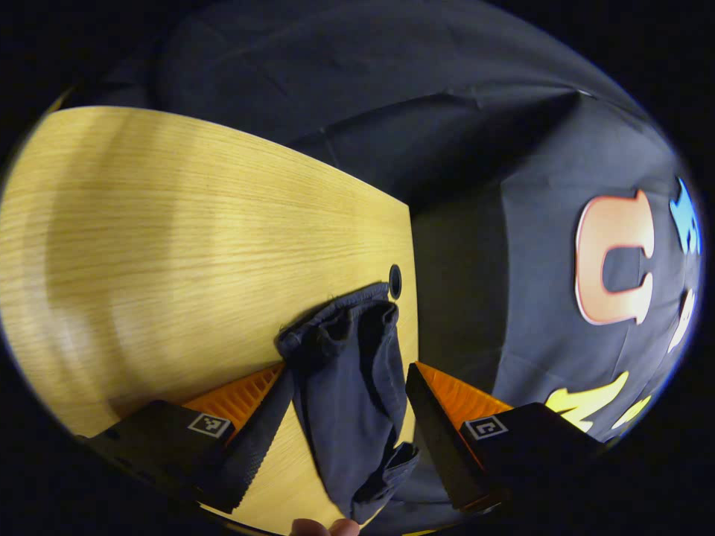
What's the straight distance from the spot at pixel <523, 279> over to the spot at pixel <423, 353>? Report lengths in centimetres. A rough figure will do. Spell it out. twenty-seven centimetres
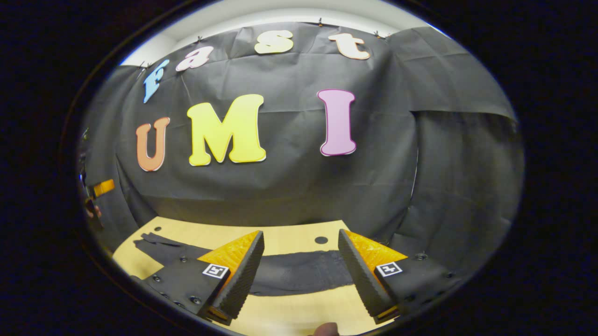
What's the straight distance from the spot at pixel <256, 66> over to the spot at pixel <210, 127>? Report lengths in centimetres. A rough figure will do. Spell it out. thirty-five centimetres
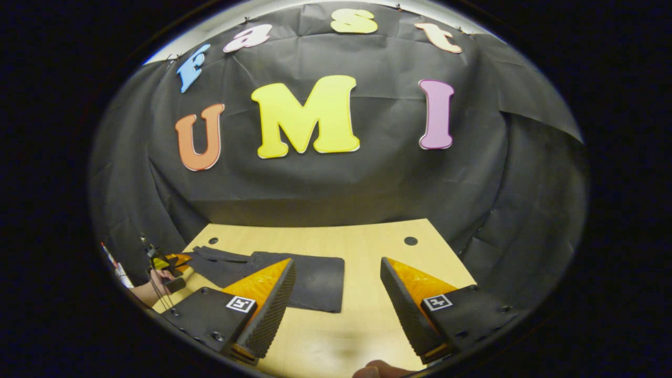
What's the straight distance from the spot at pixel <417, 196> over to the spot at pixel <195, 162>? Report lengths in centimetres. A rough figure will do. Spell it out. ninety-three centimetres
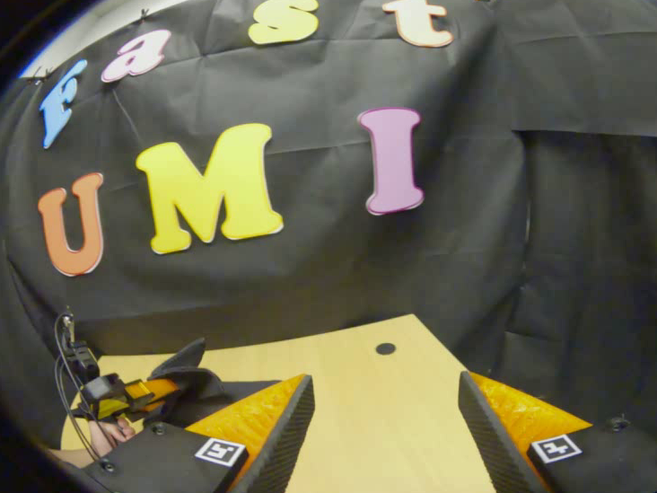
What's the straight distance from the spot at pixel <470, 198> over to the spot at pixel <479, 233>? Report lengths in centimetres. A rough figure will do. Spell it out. twelve centimetres
